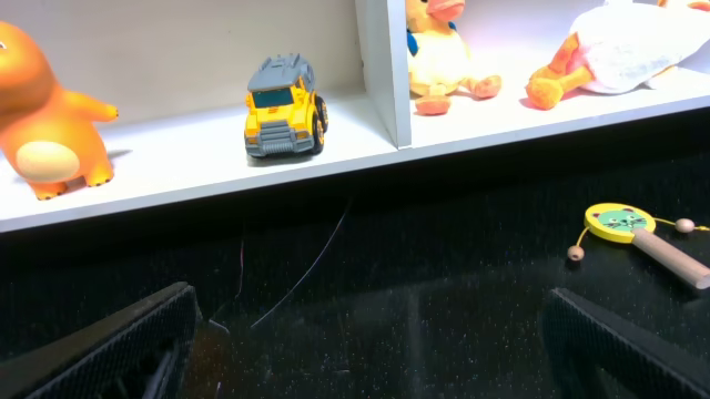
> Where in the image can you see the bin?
I can't find the bin in this picture.
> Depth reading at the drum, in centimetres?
28.1cm.
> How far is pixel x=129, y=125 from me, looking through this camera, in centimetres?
45.2cm.
